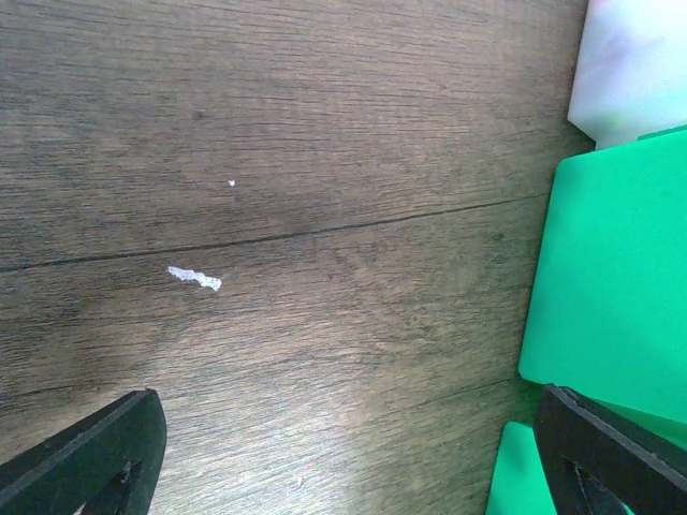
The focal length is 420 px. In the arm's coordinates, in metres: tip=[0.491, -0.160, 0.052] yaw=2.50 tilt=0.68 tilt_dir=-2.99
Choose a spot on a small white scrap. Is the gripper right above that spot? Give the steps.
Small white scrap: pixel (213, 283)
Where the gripper would land: (285, 377)
Error right in the picture ≈ -0.022 m
Error up in the picture ≈ 0.030 m
Picture right, in the arm's axes = (cos(yaw), sin(yaw)) = (cos(2.50), sin(2.50)) = (-0.801, 0.598)
Picture up, in the arm's axes = (-sin(yaw), cos(yaw)) = (-0.598, -0.801)
Move = error right × picture right + error up × picture up = -0.022 × (-0.801, 0.598) + 0.030 × (-0.598, -0.801) = (0.000, -0.037) m
Goal = tip + move = (0.491, -0.160) + (0.000, -0.037) = (0.491, -0.197) m
Length of the move = √(0.000² + (-0.037)²) = 0.037 m
Lined up (within 0.02 m)? 0.037 ≥ 0.02, so no
